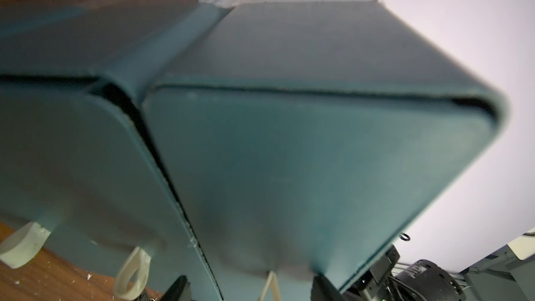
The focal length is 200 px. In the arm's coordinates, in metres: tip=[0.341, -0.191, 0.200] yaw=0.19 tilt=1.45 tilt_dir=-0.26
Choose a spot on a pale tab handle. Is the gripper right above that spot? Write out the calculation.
Pale tab handle: pixel (17, 250)
Spot straight below the gripper: (250, 279)
Gap right in the image: about -0.002 m
Gap up in the image: about -0.010 m (measured in the arm's xy plane; from this camera angle, the point appears above the landing spot)
Image right, in the arm's axes = (cos(yaw), sin(yaw)) = (cos(0.19), sin(0.19)) = (0.982, 0.189)
Image up, in the arm's axes = (-sin(yaw), cos(yaw)) = (-0.189, 0.982)
Move = gap right * image right + gap up * image up = -0.002 * (0.982, 0.189) + (-0.010) * (-0.189, 0.982) = (0.000, -0.010) m
Target = tip + move = (0.341, -0.191) + (0.000, -0.010) = (0.341, -0.201) m
Distance to move = sqrt(0.000^2 + (-0.010)^2) = 0.010 m
Lined up (within 0.02 m)? 0.010 < 0.02, so yes
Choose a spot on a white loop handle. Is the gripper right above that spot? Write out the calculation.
White loop handle: pixel (138, 262)
Spot straight below the gripper: (250, 279)
Gap right in the image: about 0.001 m
Gap up in the image: about -0.010 m (measured in the arm's xy plane; from this camera angle, the point appears above the landing spot)
Image right, in the arm's axes = (cos(yaw), sin(yaw)) = (cos(0.19), sin(0.19)) = (0.982, 0.189)
Image up, in the arm's axes = (-sin(yaw), cos(yaw)) = (-0.189, 0.982)
Move = gap right * image right + gap up * image up = 0.001 * (0.982, 0.189) + (-0.010) * (-0.189, 0.982) = (0.003, -0.010) m
Target = tip + move = (0.341, -0.191) + (0.003, -0.010) = (0.344, -0.201) m
Distance to move = sqrt(0.003^2 + (-0.010)^2) = 0.010 m
Lined up (within 0.02 m)? 0.010 < 0.02, so yes
